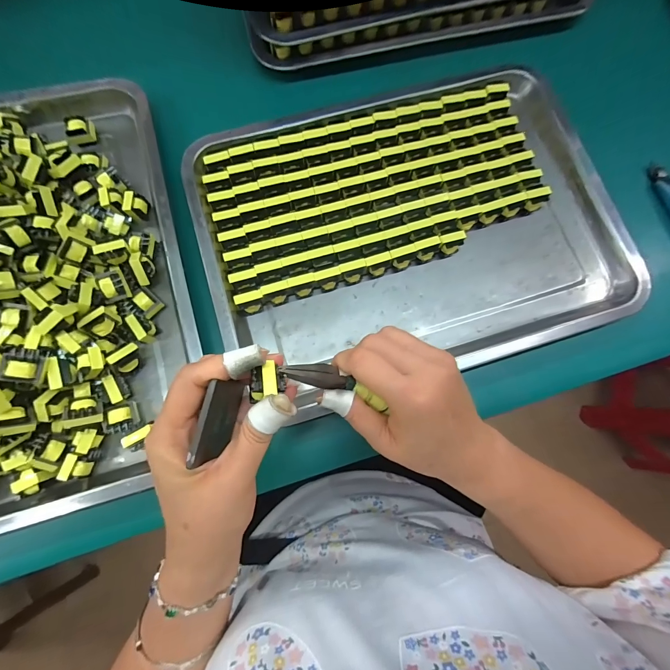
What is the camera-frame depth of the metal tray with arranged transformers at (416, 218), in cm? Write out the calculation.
Edge pixels: (206, 281), (606, 189)
Real span parallel to the image plane ≈ 39.7 cm
Apparent span = √((606 - 206)² + (281 - 189)²) = 410 px
Focal length ≈ 330 px
Depth = focal length · real span / apparent span = 330 · 39.7 / 410 = 32.0 cm
